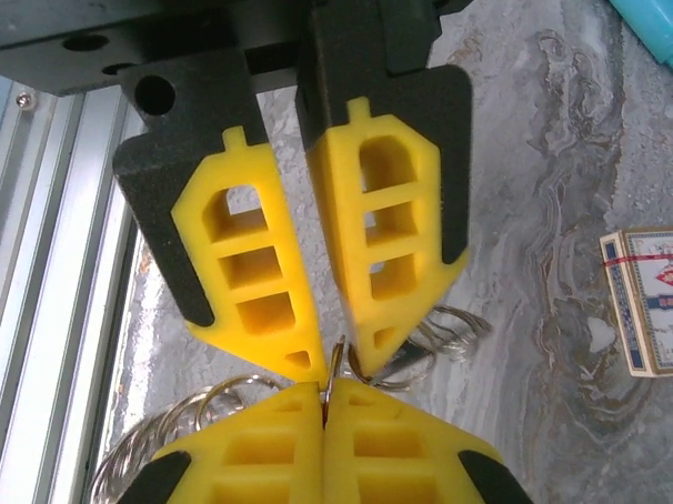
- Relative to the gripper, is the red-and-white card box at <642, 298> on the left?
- nope
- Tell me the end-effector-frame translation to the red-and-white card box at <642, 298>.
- right: 0.194m / down: 0.071m / forward: 0.148m
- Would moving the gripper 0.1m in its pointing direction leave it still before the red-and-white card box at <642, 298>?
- yep
